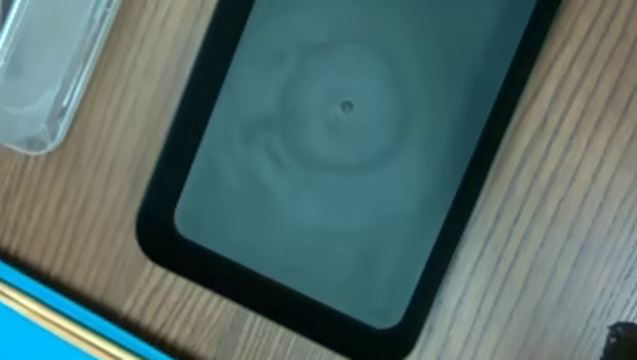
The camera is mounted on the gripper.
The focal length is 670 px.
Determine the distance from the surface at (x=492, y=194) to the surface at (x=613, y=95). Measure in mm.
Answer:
~92 mm
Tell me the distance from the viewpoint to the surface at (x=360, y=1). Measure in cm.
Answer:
~42.1 cm
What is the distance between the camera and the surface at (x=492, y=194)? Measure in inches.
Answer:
~16.6 in
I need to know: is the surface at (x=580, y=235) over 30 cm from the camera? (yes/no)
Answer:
yes
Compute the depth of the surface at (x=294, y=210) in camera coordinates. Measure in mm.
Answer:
~442 mm
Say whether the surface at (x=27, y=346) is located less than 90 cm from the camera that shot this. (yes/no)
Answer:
yes
